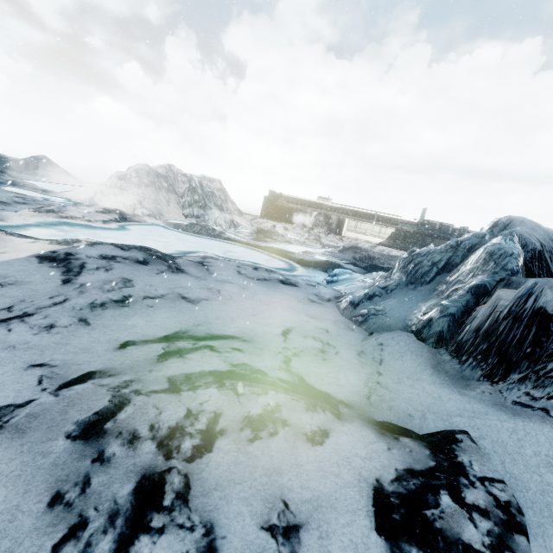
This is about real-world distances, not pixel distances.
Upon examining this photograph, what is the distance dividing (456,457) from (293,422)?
2.52 m

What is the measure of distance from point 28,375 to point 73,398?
3.71ft

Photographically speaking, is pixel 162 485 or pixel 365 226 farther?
pixel 365 226

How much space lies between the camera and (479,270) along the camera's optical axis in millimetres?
8523

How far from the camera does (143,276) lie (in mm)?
10203

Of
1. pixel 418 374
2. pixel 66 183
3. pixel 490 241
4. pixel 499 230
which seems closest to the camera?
pixel 418 374

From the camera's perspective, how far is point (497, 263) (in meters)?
8.15

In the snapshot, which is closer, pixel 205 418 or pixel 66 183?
pixel 205 418

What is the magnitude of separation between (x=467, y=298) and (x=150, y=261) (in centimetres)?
1147

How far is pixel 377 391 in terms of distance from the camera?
6.08 m

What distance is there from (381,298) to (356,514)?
27.4ft

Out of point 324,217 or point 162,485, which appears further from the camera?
point 324,217

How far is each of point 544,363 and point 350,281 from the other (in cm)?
1049

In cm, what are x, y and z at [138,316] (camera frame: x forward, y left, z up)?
(764, 381, -111)

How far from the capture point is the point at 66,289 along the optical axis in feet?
26.2

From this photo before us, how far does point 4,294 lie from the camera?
7336 mm

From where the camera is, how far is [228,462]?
3.55 m

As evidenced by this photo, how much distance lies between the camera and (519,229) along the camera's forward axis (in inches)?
392

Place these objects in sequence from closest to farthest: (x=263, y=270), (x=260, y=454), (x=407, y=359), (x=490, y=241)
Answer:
(x=260, y=454)
(x=407, y=359)
(x=490, y=241)
(x=263, y=270)

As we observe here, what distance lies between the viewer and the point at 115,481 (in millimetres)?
3141

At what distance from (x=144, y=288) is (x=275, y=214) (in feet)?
126

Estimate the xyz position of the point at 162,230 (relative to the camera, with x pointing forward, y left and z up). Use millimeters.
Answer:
(23562, 9683, 3939)

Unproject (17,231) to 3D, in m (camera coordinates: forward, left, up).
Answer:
(14.70, 13.76, 2.41)
